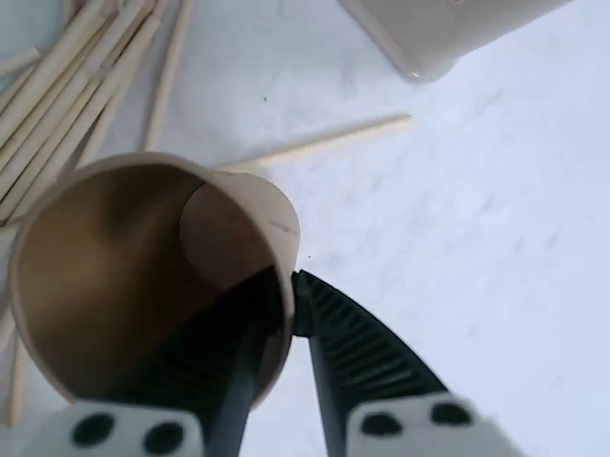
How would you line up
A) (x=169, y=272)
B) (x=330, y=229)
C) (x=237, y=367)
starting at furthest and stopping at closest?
(x=330, y=229)
(x=169, y=272)
(x=237, y=367)

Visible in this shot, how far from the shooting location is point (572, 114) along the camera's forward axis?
24.7 centimetres

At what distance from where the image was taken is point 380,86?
8.63 inches

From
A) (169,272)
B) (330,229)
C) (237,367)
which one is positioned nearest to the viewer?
(237,367)

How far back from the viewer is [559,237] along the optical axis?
24.8 cm

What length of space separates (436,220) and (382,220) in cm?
3.0

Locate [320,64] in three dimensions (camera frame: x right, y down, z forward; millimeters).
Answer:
(10, -77, 212)

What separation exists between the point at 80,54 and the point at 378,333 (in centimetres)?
17.1

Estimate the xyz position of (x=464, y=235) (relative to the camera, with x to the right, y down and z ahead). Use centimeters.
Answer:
(8.9, 0.7, 23.3)

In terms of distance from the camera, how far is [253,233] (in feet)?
0.641

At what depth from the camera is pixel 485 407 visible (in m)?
0.240

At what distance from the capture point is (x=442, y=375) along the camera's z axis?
23.3cm

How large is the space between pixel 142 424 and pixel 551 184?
0.809 feet

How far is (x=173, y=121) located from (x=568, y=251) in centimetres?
22.6

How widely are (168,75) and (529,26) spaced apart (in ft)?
0.639

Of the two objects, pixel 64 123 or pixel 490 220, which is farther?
pixel 490 220

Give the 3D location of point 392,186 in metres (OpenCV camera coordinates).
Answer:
(0.048, -0.019, 0.223)

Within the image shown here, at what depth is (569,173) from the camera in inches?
9.75

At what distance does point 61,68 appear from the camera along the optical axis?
18.4 centimetres

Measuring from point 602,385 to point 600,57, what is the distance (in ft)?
0.635

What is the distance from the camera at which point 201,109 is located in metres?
0.199

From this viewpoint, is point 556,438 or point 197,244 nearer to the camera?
point 197,244

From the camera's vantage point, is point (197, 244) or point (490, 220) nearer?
point (197, 244)
